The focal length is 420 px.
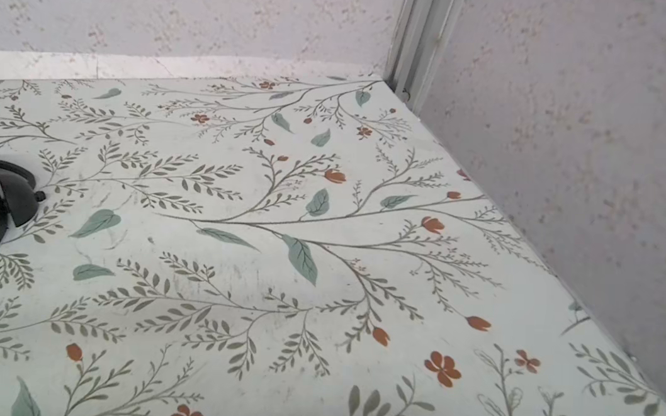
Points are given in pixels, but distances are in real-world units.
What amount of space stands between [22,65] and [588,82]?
0.49 metres

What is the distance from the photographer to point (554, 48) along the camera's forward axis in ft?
1.23

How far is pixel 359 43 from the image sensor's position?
505mm

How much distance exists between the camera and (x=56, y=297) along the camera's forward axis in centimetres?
19.5

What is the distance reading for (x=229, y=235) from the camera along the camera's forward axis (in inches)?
10.22

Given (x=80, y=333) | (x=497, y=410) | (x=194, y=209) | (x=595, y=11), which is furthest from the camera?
(x=595, y=11)

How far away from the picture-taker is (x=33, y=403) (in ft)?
0.51

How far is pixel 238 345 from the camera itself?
20.4 centimetres

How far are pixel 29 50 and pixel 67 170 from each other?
0.20m

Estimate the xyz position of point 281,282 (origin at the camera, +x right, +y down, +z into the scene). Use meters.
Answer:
(-0.031, 0.040, 0.241)

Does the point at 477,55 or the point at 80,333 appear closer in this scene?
the point at 80,333

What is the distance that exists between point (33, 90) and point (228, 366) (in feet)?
1.02

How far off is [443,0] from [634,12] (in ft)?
0.59

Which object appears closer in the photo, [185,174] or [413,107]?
[185,174]

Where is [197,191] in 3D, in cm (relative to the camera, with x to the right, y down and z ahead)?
(-9.5, -1.1, 28.4)

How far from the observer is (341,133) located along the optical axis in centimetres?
38.0

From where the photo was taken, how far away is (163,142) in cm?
31.8

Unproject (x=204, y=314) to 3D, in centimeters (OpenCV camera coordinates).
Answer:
(-6.8, 5.3, 21.2)

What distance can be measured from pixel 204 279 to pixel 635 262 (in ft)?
0.90

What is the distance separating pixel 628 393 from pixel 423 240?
11.8 cm

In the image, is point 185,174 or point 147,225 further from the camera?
point 185,174

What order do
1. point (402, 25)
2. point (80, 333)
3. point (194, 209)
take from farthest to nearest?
1. point (402, 25)
2. point (194, 209)
3. point (80, 333)

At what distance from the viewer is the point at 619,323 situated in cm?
33.3
